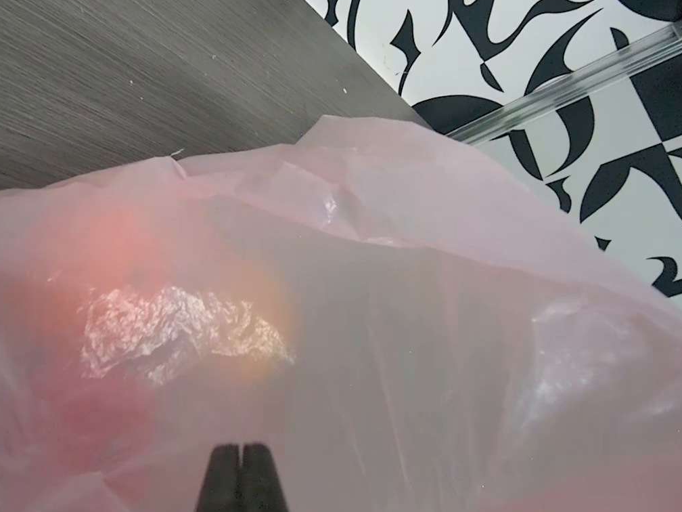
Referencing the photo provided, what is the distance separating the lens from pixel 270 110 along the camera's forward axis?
1.471 feet

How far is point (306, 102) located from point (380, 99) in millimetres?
240

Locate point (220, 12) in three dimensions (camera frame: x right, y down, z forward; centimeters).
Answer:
(-11.8, -22.5, 41.8)

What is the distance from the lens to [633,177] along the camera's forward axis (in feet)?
2.835

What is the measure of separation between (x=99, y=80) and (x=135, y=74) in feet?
0.116

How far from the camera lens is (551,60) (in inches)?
34.94

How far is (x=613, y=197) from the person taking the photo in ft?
2.862

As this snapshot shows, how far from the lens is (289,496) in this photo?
155 mm

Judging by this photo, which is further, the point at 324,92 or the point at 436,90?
the point at 436,90

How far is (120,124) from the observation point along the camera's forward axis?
0.913ft

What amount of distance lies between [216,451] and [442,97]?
906 millimetres

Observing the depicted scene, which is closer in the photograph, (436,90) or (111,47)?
(111,47)

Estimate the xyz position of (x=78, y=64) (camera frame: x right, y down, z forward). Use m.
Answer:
(-0.171, -0.118, 0.260)

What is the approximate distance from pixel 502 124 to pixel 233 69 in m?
0.696

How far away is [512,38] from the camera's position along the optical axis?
81.8 centimetres

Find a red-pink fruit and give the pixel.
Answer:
(100, 412)

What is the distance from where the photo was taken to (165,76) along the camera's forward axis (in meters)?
0.328
